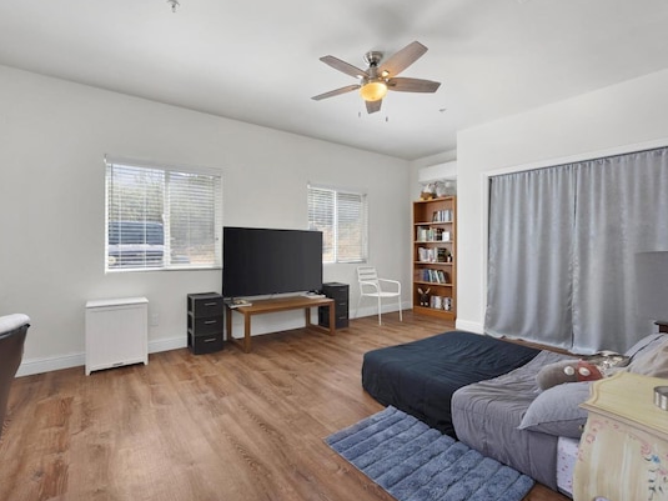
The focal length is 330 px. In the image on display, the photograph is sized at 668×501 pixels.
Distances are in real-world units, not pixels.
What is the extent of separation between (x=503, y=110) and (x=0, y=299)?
5.78 metres

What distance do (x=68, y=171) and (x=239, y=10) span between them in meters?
2.42

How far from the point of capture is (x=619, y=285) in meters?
3.62

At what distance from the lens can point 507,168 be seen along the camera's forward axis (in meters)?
4.44

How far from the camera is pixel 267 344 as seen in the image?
166 inches

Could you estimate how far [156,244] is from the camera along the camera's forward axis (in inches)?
150

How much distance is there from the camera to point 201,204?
412cm

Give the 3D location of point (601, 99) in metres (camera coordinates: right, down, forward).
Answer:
(2.82, -1.60, 3.66)

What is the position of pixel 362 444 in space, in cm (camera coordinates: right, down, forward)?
(17, 121, 208)

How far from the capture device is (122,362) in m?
3.26

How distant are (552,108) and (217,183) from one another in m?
4.15

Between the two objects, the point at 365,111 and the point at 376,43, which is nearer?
the point at 376,43

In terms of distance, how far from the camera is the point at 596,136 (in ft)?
12.2

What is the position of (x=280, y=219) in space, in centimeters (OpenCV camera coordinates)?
(-79, -45, 476)

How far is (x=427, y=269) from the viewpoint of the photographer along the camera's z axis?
20.9 feet

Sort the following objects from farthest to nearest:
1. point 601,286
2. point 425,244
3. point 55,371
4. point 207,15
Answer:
point 425,244, point 601,286, point 55,371, point 207,15

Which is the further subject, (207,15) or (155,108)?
(155,108)

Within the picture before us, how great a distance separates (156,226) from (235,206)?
38.9 inches

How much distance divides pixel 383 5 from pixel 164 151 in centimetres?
283

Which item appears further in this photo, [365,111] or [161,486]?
[365,111]

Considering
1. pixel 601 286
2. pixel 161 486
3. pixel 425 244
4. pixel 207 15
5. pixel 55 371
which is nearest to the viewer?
pixel 161 486

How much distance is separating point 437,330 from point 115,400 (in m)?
4.07

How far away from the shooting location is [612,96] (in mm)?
3584
